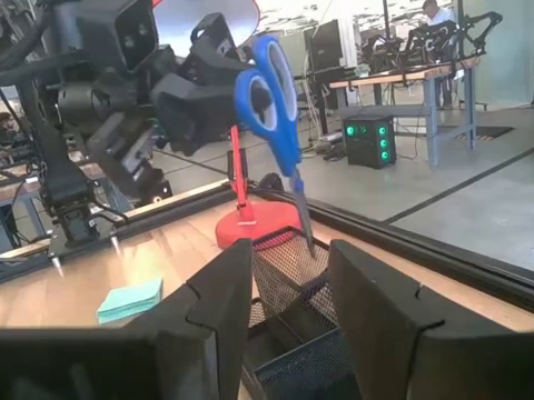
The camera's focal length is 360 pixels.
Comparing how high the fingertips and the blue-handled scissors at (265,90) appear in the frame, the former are lower.
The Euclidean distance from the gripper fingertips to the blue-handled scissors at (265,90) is 171 millimeters.
